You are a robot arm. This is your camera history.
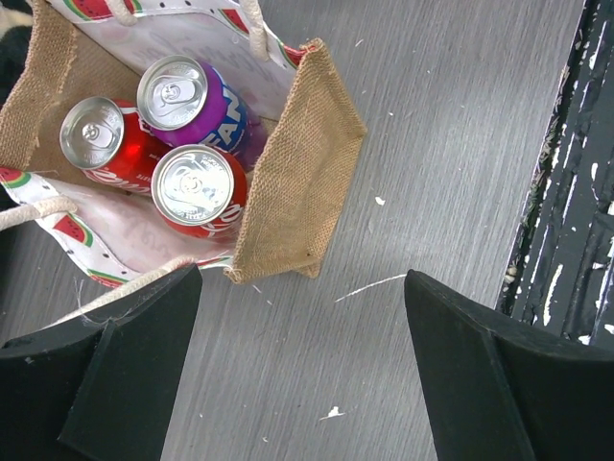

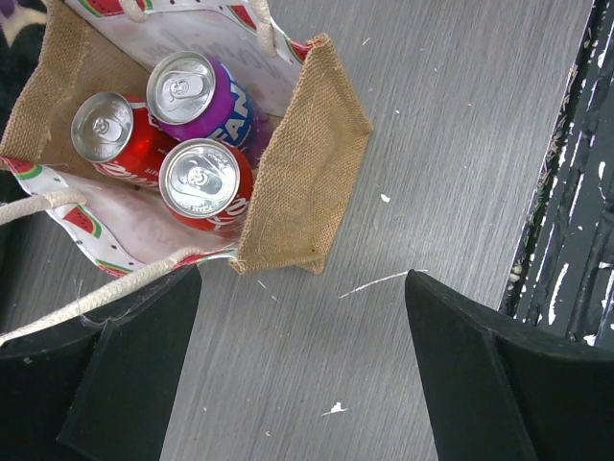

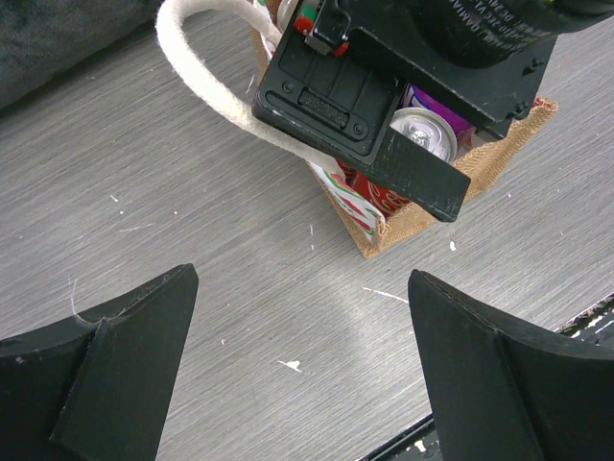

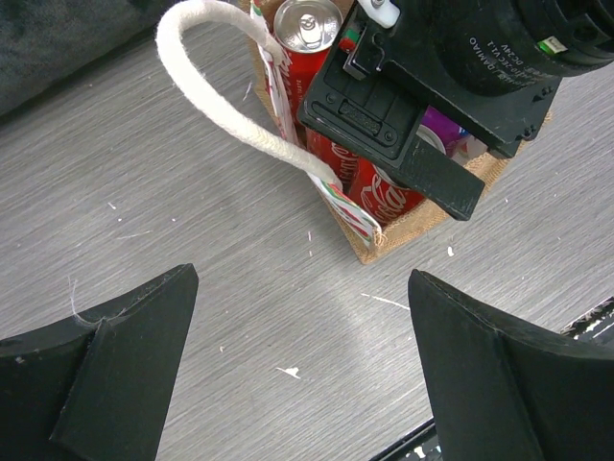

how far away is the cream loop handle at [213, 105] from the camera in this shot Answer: About 14.7 cm
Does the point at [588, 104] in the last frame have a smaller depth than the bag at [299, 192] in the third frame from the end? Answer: No
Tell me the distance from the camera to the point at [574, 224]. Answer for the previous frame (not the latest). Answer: About 36.5 cm
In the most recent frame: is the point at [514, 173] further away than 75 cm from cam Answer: No
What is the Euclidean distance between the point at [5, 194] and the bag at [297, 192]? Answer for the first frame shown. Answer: About 32.1 cm
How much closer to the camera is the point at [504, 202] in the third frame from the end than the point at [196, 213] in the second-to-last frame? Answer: 6.6 cm
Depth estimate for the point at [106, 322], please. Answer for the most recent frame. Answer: About 8.7 cm
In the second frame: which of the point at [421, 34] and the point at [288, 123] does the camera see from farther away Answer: The point at [421, 34]
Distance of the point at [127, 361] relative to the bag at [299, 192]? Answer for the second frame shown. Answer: About 17.3 cm
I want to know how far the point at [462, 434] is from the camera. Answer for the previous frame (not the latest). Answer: About 9.8 cm
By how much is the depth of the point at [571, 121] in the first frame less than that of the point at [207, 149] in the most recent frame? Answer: 8.8 cm
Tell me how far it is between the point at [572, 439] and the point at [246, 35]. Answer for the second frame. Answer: About 27.8 cm
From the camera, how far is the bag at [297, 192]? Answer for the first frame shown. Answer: About 24.7 cm
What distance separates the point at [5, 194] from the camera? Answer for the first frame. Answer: About 37.1 cm
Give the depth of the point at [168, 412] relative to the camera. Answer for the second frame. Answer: About 11.9 cm
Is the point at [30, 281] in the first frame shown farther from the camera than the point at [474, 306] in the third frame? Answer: Yes
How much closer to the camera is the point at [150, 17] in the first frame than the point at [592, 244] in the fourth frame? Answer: 10.9 cm
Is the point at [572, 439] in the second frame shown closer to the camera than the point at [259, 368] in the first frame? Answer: Yes
